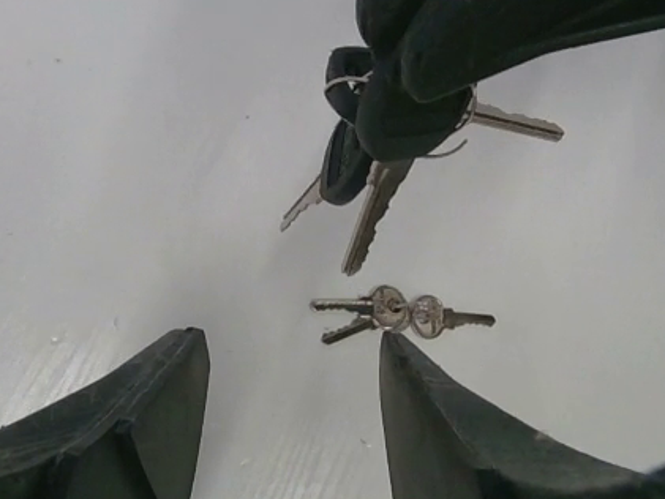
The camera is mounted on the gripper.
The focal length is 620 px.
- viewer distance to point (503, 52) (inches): 4.2
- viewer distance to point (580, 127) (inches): 13.5
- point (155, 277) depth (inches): 9.9
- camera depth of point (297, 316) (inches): 10.4
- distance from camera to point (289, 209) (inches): 10.9
